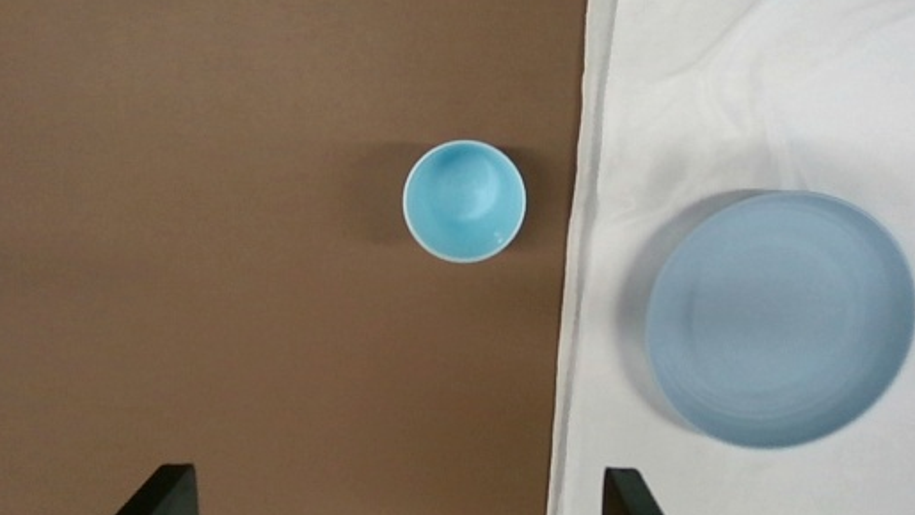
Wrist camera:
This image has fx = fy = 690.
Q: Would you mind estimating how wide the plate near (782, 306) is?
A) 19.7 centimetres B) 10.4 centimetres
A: A
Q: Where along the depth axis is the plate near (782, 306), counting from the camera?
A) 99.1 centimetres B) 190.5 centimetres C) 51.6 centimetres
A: C
